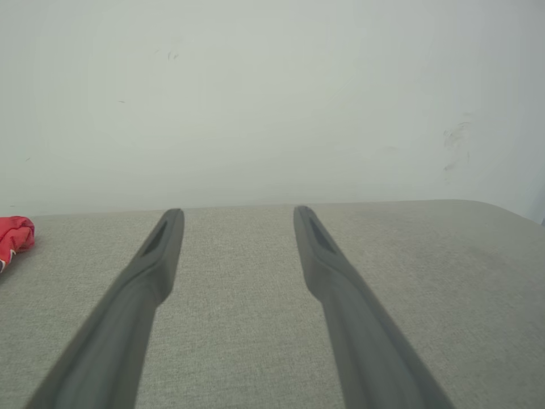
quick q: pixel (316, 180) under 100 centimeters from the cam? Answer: yes
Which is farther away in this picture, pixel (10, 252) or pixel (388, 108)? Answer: pixel (388, 108)
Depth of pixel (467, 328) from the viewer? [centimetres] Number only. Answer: 29.2
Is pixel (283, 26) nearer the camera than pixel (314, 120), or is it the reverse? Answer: pixel (283, 26)
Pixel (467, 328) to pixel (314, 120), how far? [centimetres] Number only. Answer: 50.0
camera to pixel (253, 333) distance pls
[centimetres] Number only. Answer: 25.8
